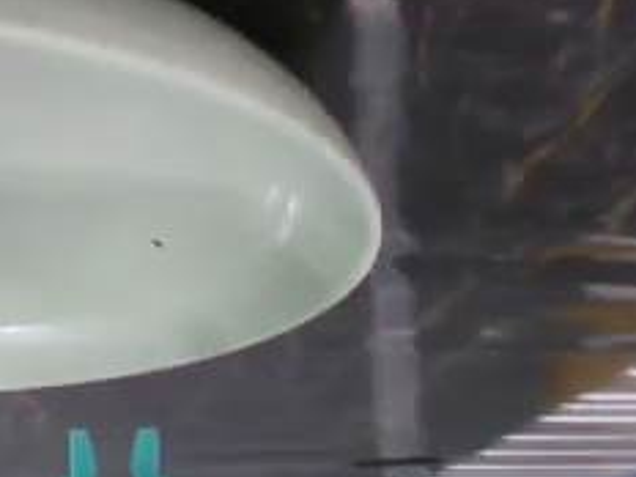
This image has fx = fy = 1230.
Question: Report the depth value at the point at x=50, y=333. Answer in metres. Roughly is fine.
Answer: 0.31 metres.

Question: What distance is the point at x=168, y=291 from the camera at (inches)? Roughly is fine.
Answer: 12 inches.

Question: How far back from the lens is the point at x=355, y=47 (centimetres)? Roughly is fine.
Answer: 25 centimetres.

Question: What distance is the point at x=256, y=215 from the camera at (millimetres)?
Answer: 274 millimetres.

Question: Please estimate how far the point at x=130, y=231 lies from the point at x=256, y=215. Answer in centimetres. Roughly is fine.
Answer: 4 centimetres.

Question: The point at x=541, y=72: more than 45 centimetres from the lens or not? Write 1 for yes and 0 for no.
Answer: 0

